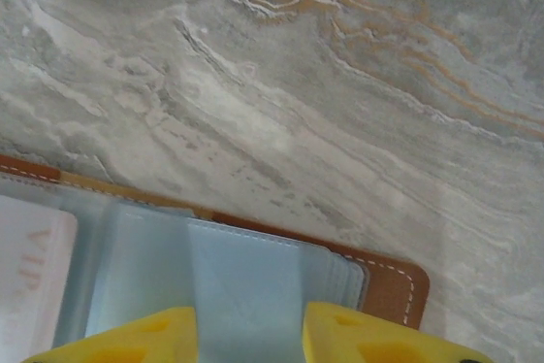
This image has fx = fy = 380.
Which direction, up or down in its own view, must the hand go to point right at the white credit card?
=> Up
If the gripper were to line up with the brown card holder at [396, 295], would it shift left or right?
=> Right
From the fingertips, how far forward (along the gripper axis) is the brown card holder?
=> 0.7cm
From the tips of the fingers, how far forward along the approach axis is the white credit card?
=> 1.0cm
